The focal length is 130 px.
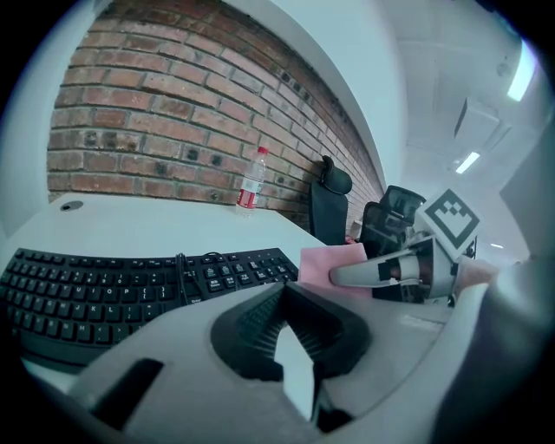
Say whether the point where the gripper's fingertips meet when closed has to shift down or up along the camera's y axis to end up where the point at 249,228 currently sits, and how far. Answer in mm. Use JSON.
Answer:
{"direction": "up", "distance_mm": 32}

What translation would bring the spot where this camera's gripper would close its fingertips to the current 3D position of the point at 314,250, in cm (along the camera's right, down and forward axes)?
(4.0, -1.0, 7.5)

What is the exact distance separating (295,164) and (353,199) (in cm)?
94.9

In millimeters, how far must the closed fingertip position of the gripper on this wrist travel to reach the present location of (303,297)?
27

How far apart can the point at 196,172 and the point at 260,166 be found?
20.5cm

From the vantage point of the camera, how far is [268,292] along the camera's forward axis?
92 millimetres

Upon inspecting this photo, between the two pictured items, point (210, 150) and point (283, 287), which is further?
point (210, 150)

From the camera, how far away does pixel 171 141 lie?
0.892ft

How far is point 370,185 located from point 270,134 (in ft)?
5.193

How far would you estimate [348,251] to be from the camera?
6.56 inches

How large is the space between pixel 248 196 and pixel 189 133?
26.2cm

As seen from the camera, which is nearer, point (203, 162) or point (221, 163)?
point (203, 162)

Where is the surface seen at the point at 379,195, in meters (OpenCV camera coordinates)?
(1.787, -0.459, 2.045)

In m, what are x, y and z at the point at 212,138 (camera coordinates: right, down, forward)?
(-0.212, -0.257, 0.342)

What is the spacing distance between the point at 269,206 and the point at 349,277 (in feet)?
1.662

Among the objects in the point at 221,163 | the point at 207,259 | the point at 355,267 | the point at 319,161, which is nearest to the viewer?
the point at 355,267

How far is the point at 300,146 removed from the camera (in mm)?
567

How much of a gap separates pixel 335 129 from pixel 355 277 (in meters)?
0.836

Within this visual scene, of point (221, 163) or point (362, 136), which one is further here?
point (362, 136)

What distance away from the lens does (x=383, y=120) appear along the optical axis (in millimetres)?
719

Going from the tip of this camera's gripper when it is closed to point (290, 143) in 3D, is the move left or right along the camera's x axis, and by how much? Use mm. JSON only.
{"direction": "right", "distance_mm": 35}

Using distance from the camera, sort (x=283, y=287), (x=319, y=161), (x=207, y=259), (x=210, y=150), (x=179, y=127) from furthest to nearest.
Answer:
(x=319, y=161) > (x=210, y=150) > (x=179, y=127) > (x=207, y=259) > (x=283, y=287)

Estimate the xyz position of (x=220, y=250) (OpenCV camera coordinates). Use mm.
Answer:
(-116, 57, 236)

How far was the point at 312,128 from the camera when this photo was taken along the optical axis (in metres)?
0.559

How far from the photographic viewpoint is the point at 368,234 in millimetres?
817

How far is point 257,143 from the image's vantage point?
44.2cm

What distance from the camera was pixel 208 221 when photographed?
312 mm
